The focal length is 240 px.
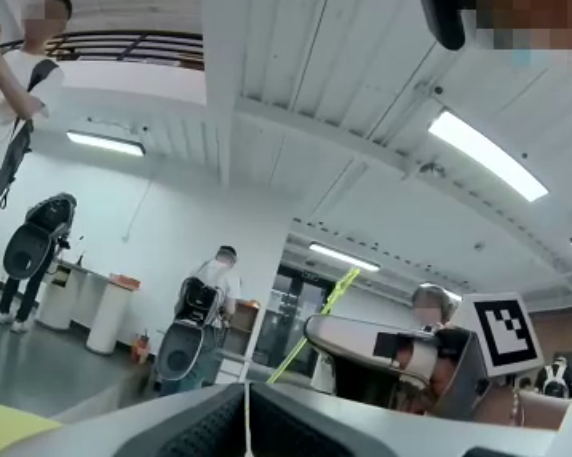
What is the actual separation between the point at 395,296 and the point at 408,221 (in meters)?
2.080

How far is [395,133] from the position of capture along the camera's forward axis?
2.034 meters

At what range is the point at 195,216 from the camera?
286.1cm

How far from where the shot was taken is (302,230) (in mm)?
3908

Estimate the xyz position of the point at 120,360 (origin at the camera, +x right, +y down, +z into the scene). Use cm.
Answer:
(-154.7, 122.7, 172.6)

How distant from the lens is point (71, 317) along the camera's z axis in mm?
1858

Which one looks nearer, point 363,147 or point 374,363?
point 374,363

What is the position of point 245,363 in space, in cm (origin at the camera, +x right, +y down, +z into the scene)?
(-37.3, 132.4, 210.5)

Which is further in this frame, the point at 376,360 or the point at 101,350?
the point at 101,350

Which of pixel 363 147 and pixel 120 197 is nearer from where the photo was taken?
pixel 363 147

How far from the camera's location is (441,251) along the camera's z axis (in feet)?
11.425

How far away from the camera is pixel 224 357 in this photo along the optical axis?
201.1cm

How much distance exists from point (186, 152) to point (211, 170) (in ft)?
1.340

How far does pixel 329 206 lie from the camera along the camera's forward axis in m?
3.335

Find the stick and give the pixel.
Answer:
(326, 309)

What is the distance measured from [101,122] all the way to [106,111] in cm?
30.3

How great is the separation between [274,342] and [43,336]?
389.8 centimetres

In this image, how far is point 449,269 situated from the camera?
12.773 ft
